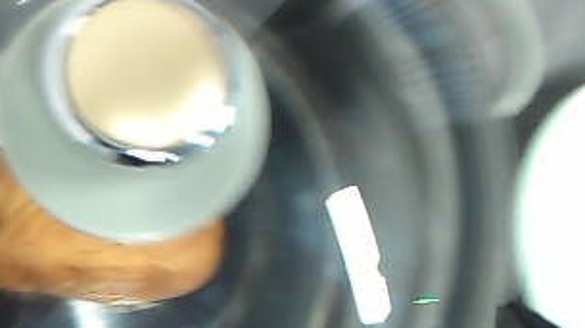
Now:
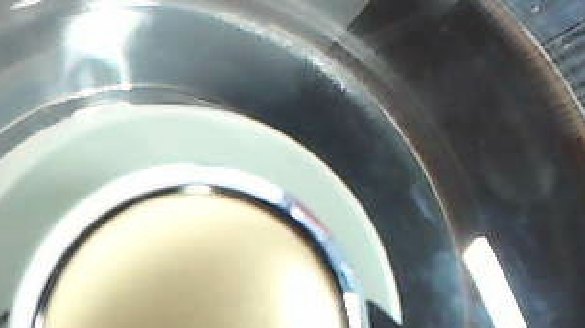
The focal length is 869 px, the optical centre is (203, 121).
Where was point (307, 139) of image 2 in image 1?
hidden
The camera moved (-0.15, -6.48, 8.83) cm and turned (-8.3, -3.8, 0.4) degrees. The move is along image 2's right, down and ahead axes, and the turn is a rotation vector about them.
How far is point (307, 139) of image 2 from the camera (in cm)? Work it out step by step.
Match in image 1: hidden, so can't triangulate
Depth ≈ 25.3 cm
